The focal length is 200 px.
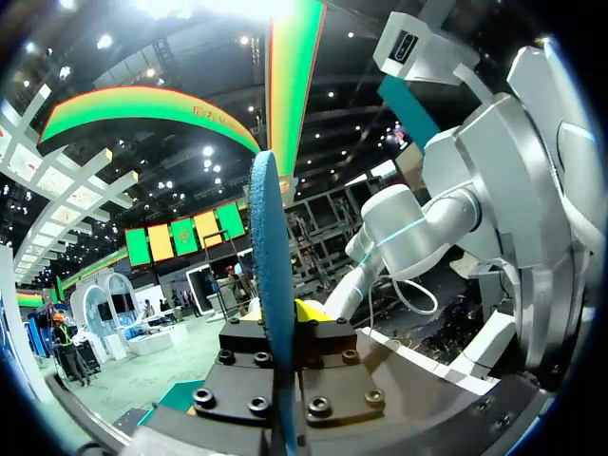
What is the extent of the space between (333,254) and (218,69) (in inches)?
176.38

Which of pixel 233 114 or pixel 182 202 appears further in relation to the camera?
pixel 182 202

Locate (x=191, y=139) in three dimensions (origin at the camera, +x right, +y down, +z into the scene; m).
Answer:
(-2.818, -2.354, 4.475)

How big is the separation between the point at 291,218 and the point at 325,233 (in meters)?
0.455

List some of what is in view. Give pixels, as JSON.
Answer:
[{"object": "insole", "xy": [270, 275]}]

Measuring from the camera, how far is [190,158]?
5.040 meters

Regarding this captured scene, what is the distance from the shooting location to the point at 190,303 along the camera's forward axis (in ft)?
19.223

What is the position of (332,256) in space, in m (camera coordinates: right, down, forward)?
(0.451, 0.360, 2.483)

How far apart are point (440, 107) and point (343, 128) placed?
557.3 cm

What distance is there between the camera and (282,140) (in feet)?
17.847

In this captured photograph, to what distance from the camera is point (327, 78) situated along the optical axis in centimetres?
442.0

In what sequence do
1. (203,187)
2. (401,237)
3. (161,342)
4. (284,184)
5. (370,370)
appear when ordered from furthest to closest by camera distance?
(284,184), (203,187), (161,342), (370,370), (401,237)

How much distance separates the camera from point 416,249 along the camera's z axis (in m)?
0.315

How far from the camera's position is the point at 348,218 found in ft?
8.122

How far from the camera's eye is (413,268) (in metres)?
0.317

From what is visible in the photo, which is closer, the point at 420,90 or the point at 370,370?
the point at 370,370

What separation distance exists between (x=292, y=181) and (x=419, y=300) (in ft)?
20.152

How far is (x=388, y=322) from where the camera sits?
2152 mm
